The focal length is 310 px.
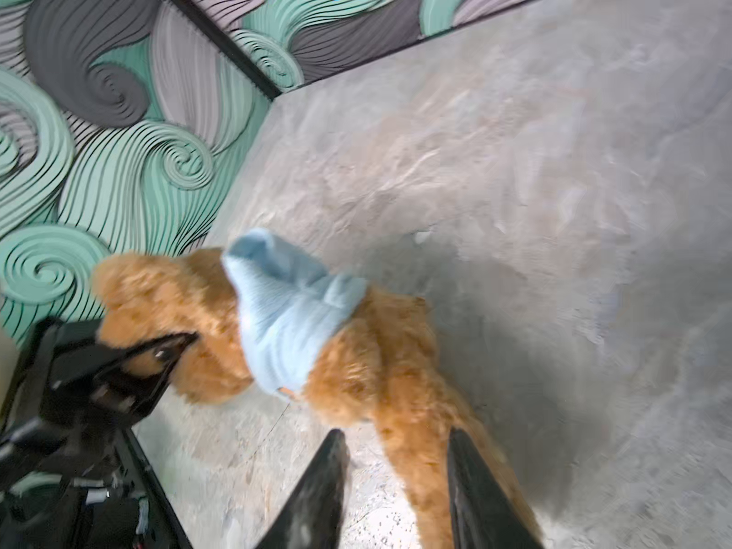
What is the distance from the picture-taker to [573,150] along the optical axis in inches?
10.34

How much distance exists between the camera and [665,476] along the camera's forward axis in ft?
0.533

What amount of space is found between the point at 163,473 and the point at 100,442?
34.1cm

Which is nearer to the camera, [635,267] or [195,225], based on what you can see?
[635,267]

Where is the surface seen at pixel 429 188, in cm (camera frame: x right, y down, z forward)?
(7.6, -9.4, 35.4)

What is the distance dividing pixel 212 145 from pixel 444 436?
792 millimetres

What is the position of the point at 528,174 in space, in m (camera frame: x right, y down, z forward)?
(0.157, -0.090, 0.283)

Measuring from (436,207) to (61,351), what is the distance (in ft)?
1.046

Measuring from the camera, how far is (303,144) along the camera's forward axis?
597mm

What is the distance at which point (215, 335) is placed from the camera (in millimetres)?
215

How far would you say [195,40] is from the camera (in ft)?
2.280

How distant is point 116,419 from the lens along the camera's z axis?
0.231 metres

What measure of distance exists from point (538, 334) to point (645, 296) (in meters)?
0.073

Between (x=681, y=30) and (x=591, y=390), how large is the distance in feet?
0.985

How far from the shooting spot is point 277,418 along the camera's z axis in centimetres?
37.7

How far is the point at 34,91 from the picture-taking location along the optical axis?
559mm

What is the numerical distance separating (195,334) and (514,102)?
366 mm

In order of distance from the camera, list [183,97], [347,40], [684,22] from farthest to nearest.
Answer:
[183,97], [347,40], [684,22]

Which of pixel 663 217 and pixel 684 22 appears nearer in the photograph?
pixel 663 217

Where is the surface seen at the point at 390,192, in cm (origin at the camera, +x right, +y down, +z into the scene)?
(3.3, -9.9, 39.5)

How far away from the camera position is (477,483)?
0.226ft

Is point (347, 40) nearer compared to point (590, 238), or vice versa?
point (590, 238)

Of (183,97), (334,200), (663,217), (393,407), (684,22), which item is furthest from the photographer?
(183,97)
